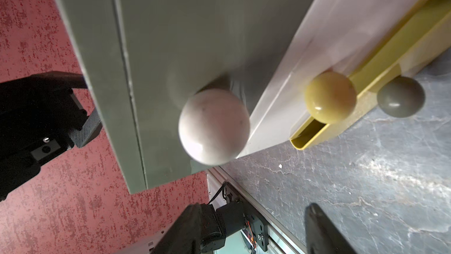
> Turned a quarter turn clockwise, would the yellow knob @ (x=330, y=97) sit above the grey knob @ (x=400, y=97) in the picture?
Yes
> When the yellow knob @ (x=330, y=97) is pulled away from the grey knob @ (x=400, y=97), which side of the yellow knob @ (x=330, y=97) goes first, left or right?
Left
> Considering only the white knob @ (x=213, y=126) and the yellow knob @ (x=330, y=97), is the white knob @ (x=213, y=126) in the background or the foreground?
The foreground
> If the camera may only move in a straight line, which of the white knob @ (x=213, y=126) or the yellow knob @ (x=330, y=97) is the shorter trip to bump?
The white knob
